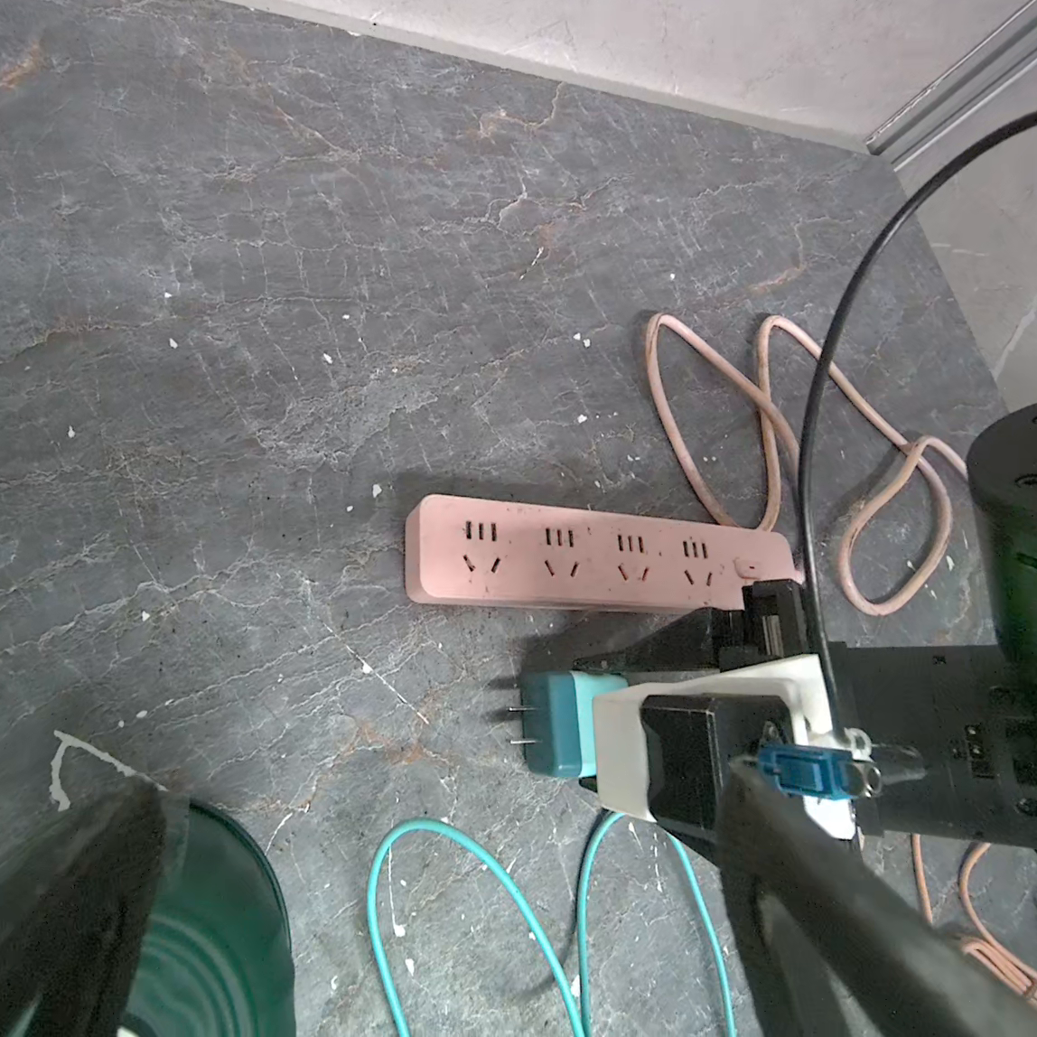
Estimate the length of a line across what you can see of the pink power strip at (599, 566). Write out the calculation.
Actual size ≈ 4.5 cm
Endpoints: (597, 609), (602, 512)
Size in pixels = √((602 − 597)² + (609 − 512)²) = 97 px
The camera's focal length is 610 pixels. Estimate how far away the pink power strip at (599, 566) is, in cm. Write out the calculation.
Distance from the camera = focal length × actual size ÷ size in pixels = 610 × 4.5 ÷ 97 = 28.3 cm
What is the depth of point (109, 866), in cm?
8.2
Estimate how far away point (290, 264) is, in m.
0.32
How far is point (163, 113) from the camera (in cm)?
32.0
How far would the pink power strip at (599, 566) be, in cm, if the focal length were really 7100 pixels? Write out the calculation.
Distance from the camera = focal length × actual size ÷ size in pixels = 7100 × 4.5 ÷ 97 = 329.4 cm
